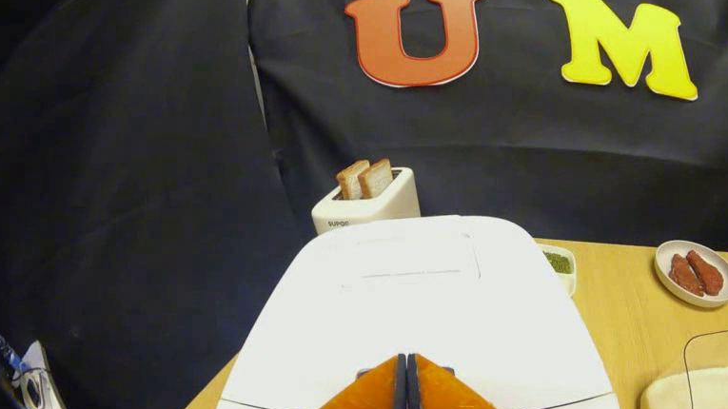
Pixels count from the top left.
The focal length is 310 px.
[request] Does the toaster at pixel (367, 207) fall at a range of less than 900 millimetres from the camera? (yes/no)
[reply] Yes
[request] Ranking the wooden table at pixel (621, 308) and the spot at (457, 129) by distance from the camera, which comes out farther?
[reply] spot at (457, 129)
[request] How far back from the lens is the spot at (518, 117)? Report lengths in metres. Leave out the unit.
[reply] 0.534
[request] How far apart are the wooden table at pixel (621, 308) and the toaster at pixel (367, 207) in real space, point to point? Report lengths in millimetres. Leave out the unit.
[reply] 412
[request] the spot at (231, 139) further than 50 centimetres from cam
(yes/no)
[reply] Yes
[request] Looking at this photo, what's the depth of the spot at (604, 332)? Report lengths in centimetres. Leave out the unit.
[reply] 26.6
